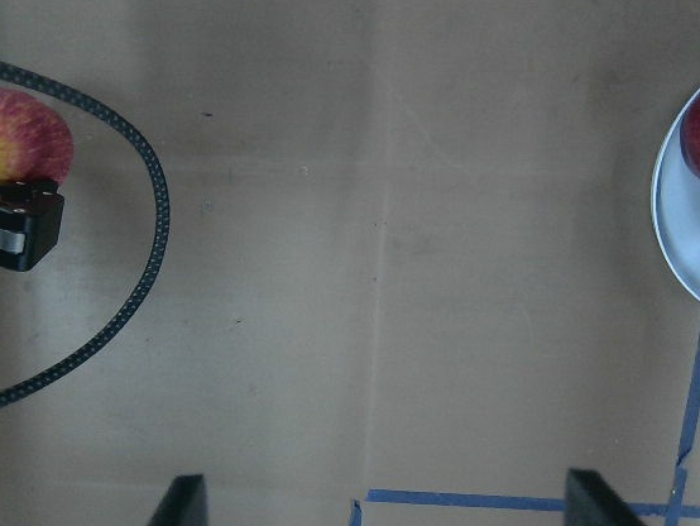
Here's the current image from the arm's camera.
* **estimated depth of the surface at (557, 309):** 16.2 inches
* **the surface at (617, 403) to the surface at (192, 108) straight line:** 14.2 inches
* **the surface at (591, 297) depth (from camera):** 16.1 inches
